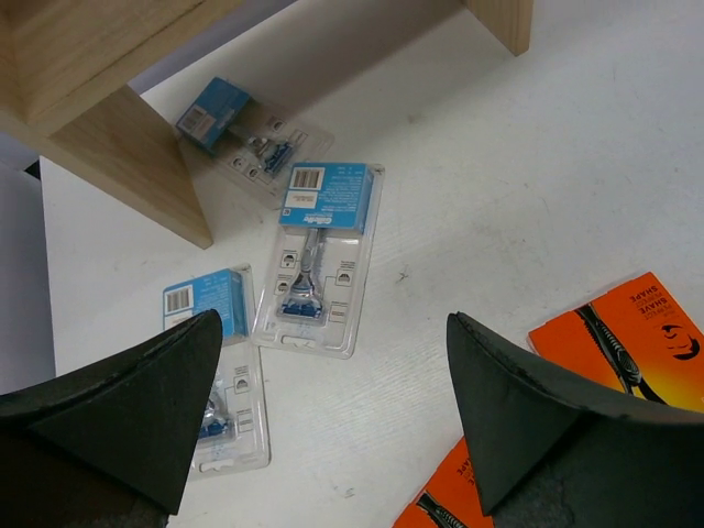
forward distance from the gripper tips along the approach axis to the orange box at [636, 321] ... 86 mm
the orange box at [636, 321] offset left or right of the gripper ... right: 209 mm
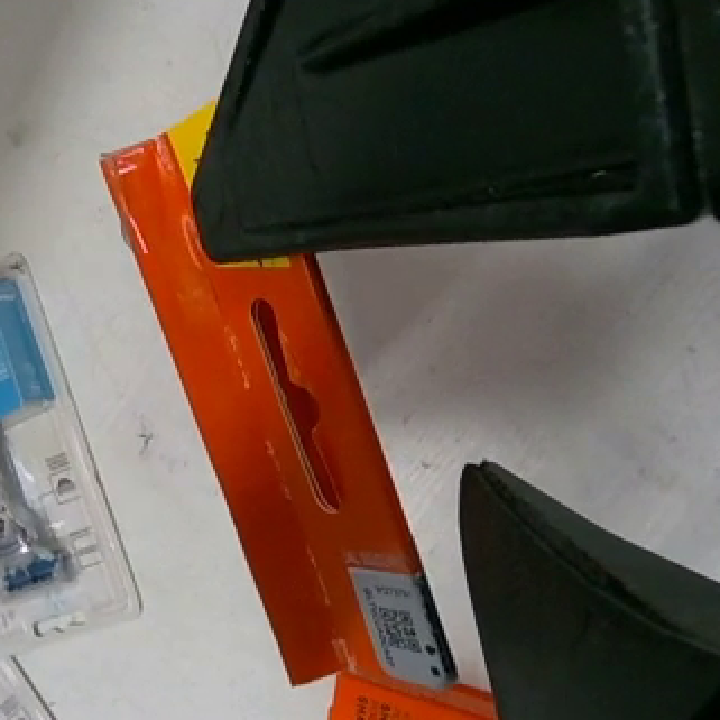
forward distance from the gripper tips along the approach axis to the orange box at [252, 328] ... 13 mm
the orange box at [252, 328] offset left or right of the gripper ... right: 4 mm
